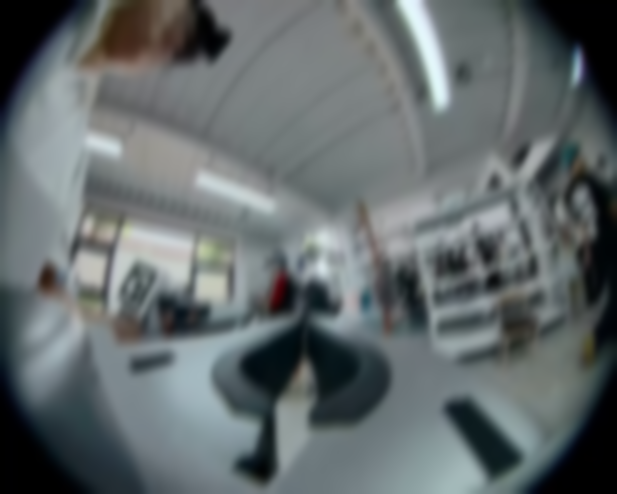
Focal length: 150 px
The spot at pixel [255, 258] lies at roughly 3.8 m from the camera.
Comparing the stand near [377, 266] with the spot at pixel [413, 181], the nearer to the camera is the stand near [377, 266].
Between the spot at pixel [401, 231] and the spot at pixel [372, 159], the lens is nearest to the spot at pixel [372, 159].
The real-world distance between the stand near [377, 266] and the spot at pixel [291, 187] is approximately 1.9 m.
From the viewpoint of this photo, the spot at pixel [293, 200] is 2.8 m away.
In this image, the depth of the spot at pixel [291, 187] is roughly 2.3 m.
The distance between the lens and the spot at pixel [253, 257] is 3.7 m.
